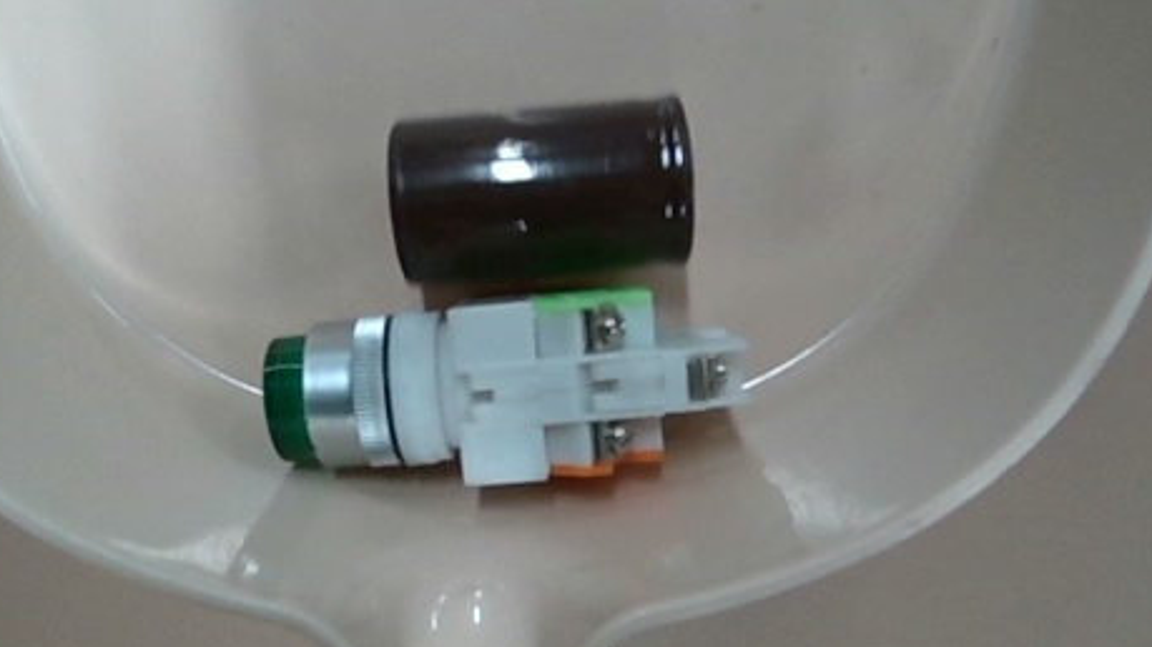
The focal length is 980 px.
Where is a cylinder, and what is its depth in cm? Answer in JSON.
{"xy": [543, 194], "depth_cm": 18.3}
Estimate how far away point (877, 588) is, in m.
0.425
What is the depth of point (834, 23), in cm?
20.4
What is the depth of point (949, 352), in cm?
17.7
